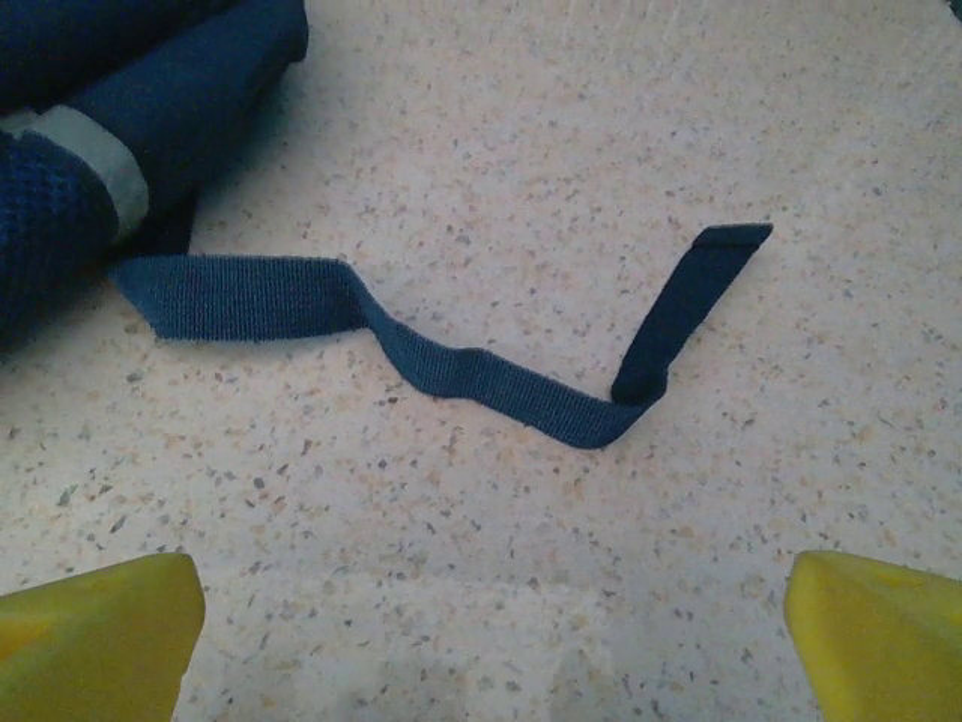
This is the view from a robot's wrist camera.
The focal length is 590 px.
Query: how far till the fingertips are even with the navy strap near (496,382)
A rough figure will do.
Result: Along where the gripper points, the separation between its tips and the navy strap near (496,382) is 8 cm.
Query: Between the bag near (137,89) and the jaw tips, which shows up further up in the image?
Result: In the image, the bag near (137,89) appears further up.
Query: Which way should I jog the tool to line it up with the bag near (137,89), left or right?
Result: Measured against the claw, the bag near (137,89) lies left.
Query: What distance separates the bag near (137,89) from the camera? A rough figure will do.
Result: From the viewpoint of this photo, the bag near (137,89) is 16 cm away.
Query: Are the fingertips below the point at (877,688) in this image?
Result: No.
